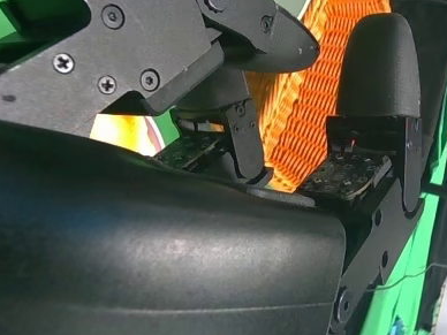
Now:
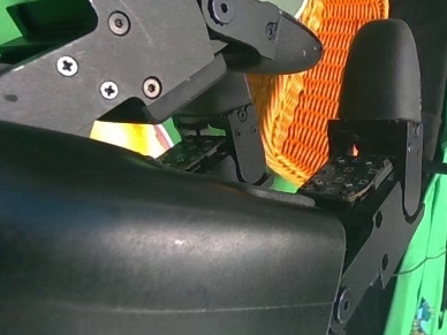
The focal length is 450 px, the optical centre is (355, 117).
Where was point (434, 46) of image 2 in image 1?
[433, 66]
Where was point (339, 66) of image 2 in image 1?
[336, 78]
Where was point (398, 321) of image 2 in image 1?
out of view
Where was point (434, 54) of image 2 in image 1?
[433, 74]
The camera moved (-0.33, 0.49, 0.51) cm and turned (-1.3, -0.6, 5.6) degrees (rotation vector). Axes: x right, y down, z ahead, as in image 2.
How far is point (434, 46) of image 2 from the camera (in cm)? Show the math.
Match in image 1: (433, 66)
Lens distortion: small
Corrected for the turn = (433, 66) rotated by (1.3, 0.6, -5.6) degrees = (432, 48)
Parallax in x = 432 − 434 = -2 px, too small to triangulate
Depth ≈ 103.2 cm
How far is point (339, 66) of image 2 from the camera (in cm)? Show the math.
Match in image 1: (336, 78)
Lens distortion: small
Corrected for the turn = (336, 78) rotated by (1.3, 0.6, -5.6) degrees = (336, 70)
Parallax in y = 70 − 66 = 4 px, too small to triangulate
Depth ≈ 55.3 cm
